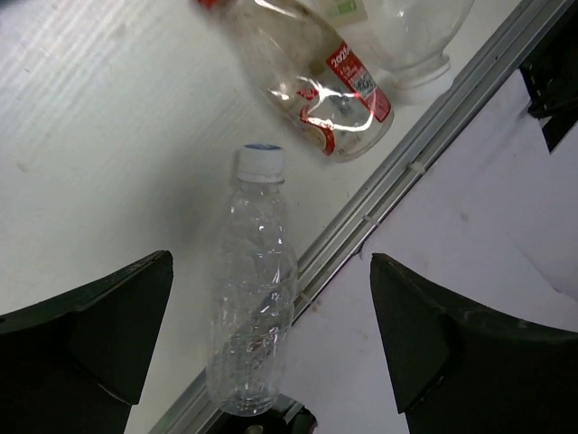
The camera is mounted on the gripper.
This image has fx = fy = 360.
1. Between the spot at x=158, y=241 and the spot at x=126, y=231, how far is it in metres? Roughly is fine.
0.02
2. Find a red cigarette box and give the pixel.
red cigarette box not found
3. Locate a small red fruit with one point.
no small red fruit in this image
